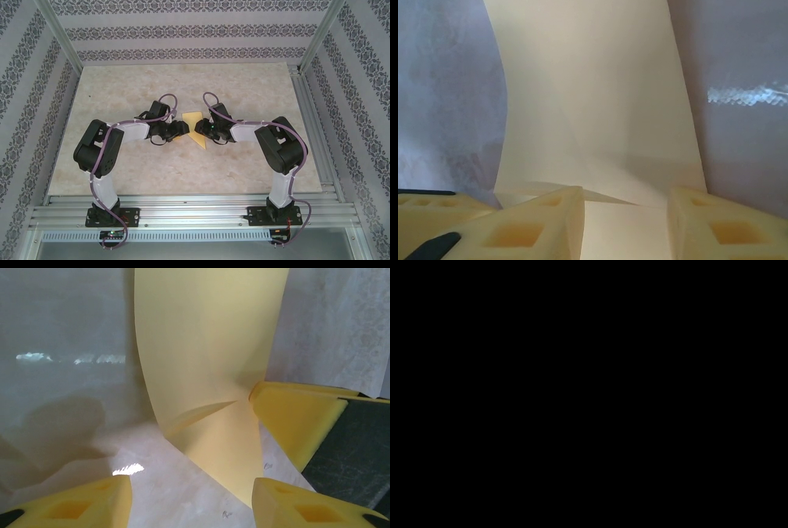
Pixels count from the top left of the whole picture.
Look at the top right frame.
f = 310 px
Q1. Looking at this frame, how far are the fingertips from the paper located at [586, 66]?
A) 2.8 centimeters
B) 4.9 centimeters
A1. B

